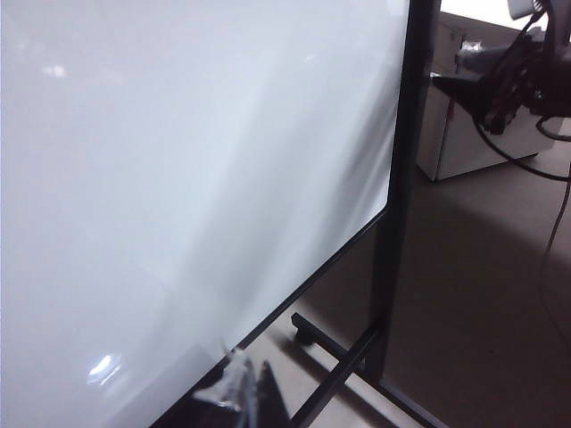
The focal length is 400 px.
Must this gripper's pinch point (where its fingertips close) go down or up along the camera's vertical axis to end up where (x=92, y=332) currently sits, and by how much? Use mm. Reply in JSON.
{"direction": "down", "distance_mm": 44}

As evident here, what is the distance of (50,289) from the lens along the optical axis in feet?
0.81

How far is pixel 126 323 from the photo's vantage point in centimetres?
30.5

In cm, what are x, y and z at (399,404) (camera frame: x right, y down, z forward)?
(25.4, 45.4, 97.6)

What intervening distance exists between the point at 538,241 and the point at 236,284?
52.47 inches

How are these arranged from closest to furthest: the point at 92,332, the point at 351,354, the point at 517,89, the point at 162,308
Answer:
the point at 92,332 → the point at 162,308 → the point at 517,89 → the point at 351,354

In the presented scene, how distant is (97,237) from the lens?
256 mm

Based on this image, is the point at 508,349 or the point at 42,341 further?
the point at 508,349

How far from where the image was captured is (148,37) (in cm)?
22.7

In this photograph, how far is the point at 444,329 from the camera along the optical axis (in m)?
1.17

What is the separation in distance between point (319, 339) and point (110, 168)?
37.36 inches

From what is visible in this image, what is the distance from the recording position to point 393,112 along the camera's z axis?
1.581 ft

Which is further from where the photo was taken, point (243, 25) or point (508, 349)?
point (508, 349)

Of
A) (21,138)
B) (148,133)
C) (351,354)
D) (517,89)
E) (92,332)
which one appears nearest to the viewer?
(21,138)

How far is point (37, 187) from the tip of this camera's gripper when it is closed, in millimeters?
183

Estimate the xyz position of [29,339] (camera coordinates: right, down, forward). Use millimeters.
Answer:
(-162, 77, 251)

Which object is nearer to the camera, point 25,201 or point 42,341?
point 25,201

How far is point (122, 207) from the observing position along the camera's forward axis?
10.25 inches

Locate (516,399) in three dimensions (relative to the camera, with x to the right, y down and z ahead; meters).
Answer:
(0.558, 0.463, 1.017)

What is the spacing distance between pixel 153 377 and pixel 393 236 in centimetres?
42.5

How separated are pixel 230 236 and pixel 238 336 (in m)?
0.14

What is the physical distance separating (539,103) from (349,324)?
0.94m

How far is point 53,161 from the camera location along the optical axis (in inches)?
8.54

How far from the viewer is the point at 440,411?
3.315ft

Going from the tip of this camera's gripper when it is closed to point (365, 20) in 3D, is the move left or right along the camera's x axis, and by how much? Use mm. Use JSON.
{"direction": "right", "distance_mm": 75}

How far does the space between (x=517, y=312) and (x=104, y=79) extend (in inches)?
50.74

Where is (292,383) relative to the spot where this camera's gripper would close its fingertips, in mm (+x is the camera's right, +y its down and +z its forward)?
(7, 421, 1009)
